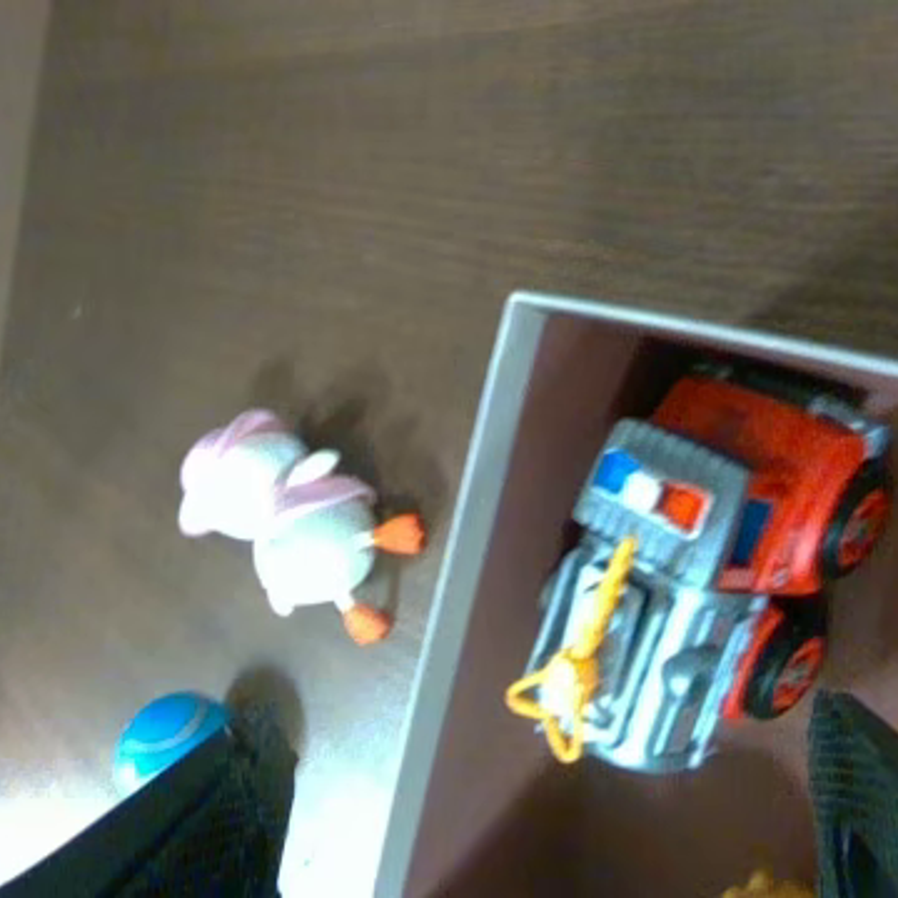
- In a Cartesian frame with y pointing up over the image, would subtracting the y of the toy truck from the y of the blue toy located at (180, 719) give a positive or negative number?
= negative
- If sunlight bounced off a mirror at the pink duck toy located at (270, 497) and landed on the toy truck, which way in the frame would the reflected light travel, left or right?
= right
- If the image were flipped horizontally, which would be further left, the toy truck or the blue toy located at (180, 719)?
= the toy truck
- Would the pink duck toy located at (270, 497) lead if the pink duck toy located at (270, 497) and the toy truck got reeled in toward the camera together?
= no
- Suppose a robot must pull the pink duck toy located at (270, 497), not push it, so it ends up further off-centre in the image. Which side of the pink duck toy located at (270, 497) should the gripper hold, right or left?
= left
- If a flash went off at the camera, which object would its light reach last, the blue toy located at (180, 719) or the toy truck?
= the blue toy
